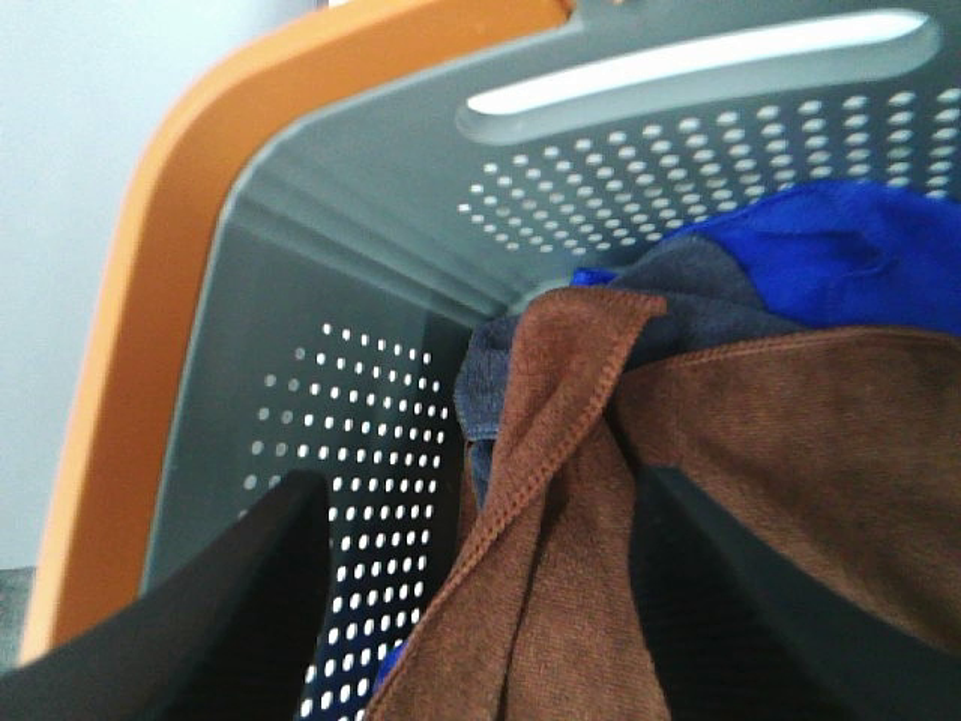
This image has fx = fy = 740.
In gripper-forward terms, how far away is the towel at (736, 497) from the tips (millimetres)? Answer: 71 mm.
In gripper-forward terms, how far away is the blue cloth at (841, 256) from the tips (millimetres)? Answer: 134 mm.
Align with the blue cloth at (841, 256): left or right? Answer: Right.
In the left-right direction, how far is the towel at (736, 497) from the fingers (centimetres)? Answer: 7.2 cm right.
